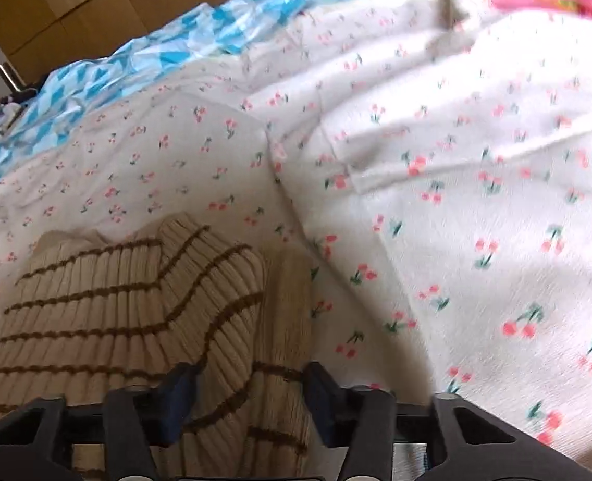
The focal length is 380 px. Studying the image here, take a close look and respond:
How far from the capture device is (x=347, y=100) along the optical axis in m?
0.274

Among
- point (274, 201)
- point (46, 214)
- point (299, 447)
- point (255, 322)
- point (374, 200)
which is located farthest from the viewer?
point (46, 214)

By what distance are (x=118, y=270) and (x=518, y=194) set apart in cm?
19.6

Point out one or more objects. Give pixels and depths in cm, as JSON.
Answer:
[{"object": "sweater", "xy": [145, 314], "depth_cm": 15.4}]

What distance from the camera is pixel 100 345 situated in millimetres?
146

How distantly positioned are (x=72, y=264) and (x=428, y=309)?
180mm

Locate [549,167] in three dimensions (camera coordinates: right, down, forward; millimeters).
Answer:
(136, -42, 174)

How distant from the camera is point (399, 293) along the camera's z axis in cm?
15.4

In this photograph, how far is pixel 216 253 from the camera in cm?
16.2

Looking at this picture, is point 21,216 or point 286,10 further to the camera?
point 286,10

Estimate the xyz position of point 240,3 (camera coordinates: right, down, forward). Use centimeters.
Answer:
(-11.0, -54.7, 76.8)

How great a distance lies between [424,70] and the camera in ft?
0.869

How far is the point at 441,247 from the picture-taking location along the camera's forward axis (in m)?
0.167

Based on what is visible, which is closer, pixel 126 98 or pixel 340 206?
pixel 340 206

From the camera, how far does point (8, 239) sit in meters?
0.352

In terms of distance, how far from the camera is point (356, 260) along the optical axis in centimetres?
17.2

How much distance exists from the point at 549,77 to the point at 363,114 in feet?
0.508

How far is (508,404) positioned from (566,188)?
0.357 ft
